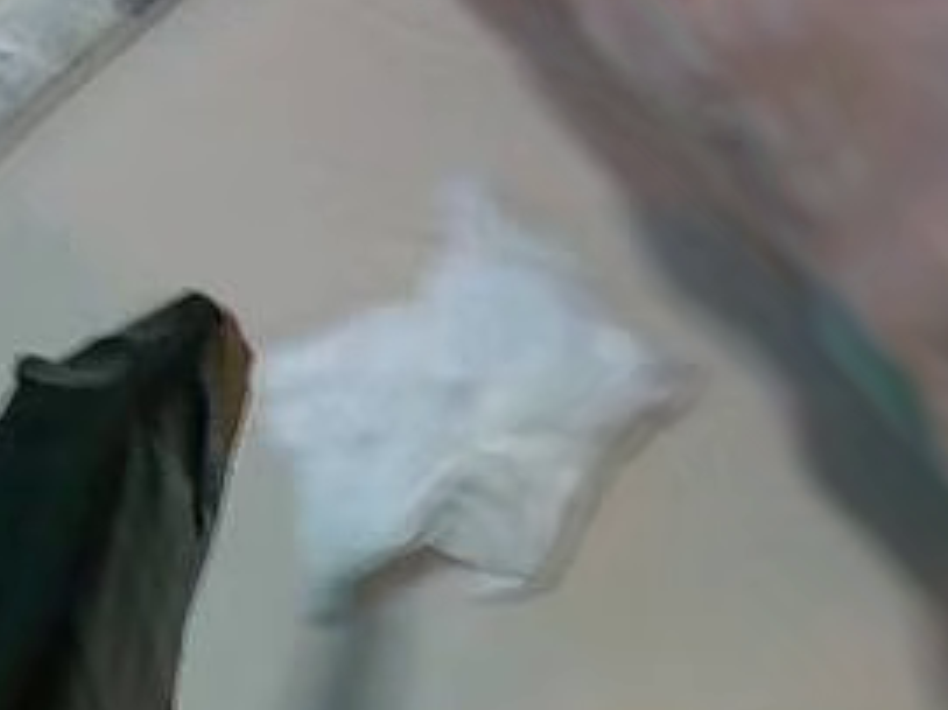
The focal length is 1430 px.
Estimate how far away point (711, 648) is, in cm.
16.5
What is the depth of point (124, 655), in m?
0.080
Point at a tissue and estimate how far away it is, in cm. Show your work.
Pixel: (446, 407)
Edge pixels: (304, 566), (588, 291)
Size in pixels = √((588 − 304)² + (566 − 291)²) = 395 px
Actual size ≈ 5.4 cm
Depth = focal length × actual size ÷ size in pixels = 1430 × 5.4 ÷ 395 = 19.5 cm
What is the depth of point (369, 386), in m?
0.201
